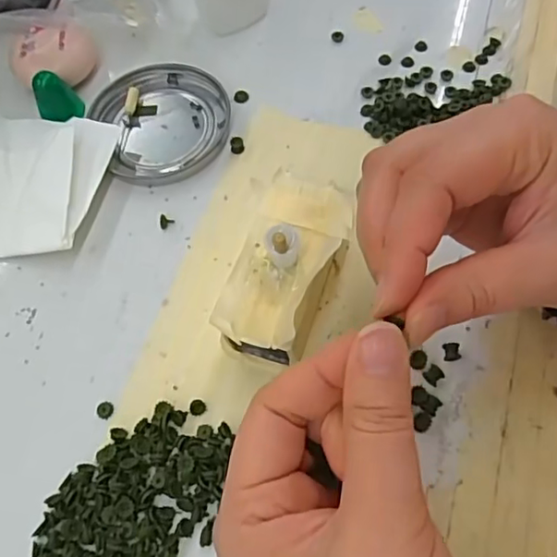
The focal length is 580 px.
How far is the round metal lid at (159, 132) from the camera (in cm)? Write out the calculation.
Opposite edges: (87, 117), (230, 117)
True size ~ 8.0 cm
Apparent size = 230 - 87 = 143 px
Depth = focal length * true size / apparent size = 580 * 8.0 / 143 = 32.4 cm
